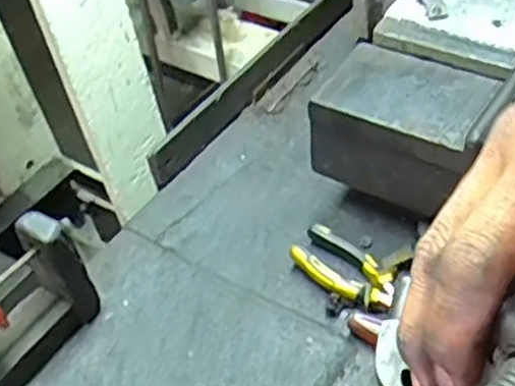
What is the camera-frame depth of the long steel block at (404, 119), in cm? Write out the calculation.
Edge pixels: (308, 102), (468, 165)
True size across the view ≈ 16.3 cm
Size in the image = √((468 - 308)² + (165 - 102)²) = 172 px
Focal length ≈ 720 px
Distance = focal length · true size / size in the image = 720 · 16.3 / 172 = 68.2 cm
